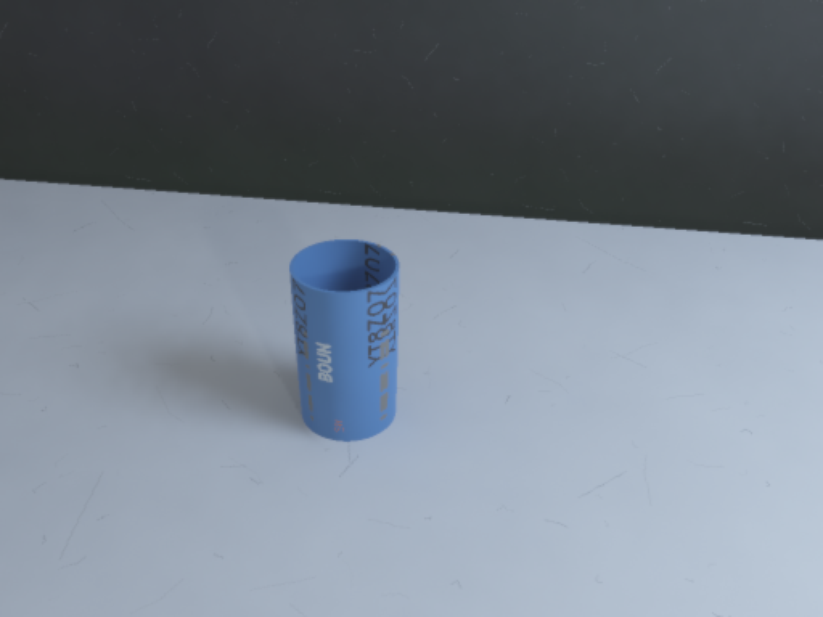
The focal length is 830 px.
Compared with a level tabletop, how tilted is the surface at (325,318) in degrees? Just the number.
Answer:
90
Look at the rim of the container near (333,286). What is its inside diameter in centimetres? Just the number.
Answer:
4
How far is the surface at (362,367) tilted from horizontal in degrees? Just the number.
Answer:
89
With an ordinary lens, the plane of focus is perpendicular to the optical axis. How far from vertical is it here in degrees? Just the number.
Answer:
33
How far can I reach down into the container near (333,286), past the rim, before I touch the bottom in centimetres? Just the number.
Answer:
6
